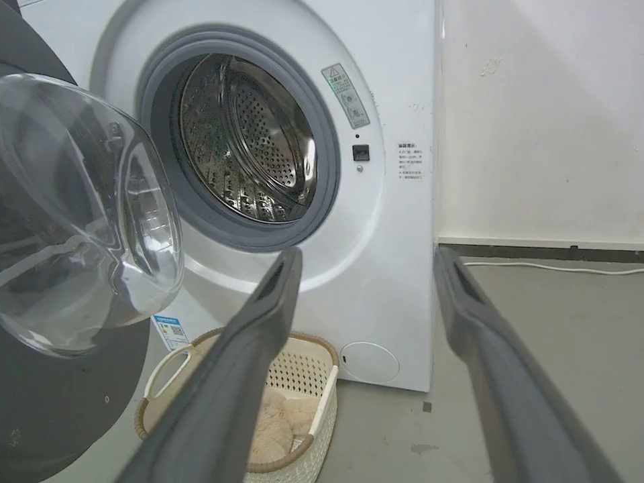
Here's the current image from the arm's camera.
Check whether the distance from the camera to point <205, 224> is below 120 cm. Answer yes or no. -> Yes
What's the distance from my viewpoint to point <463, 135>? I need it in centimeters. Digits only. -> 85.6
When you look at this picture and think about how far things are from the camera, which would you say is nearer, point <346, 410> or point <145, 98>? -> point <145, 98>
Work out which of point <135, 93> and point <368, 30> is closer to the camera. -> point <368, 30>
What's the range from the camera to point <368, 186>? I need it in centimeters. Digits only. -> 46.0
